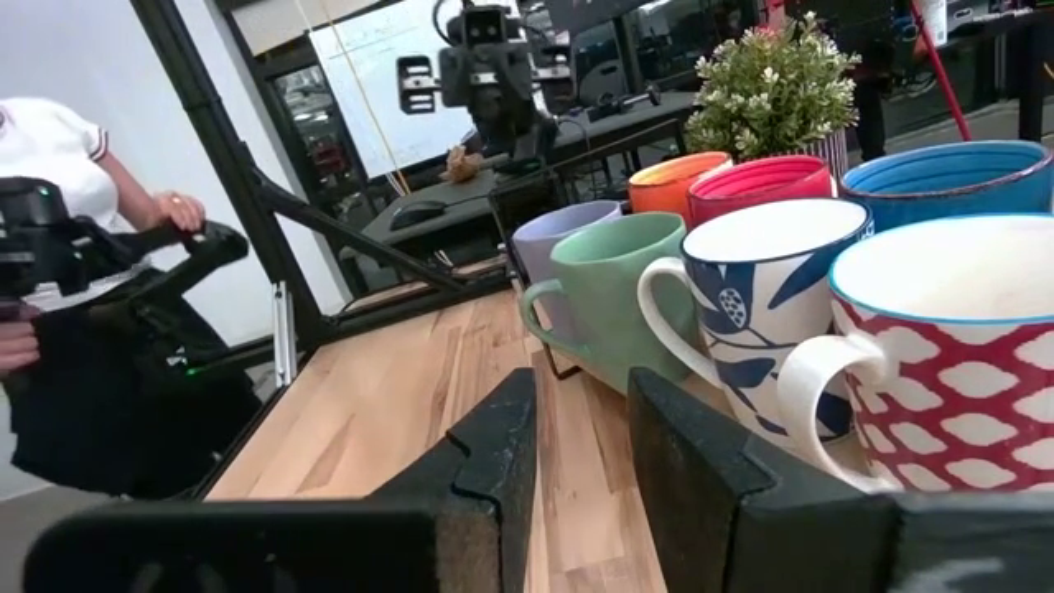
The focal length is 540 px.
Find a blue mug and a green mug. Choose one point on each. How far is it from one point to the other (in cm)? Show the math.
Blue mug: pixel (891, 180), depth ≈ 29.3 cm
Green mug: pixel (605, 307), depth ≈ 32.6 cm
Gap across the image ≈ 17.0 cm
Depth gap = 32.6 − 29.3 = 3.3 cm
Distance = √(gap across the image² + depth gap²) = √(17.0² + 3.3²) = 17.3 cm
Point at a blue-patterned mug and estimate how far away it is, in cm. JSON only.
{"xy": [751, 266], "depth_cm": 22.5}
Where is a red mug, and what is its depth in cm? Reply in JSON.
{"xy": [755, 178], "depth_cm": 38.1}
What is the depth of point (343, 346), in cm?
76.1
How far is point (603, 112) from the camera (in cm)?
109.7
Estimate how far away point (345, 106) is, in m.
2.83
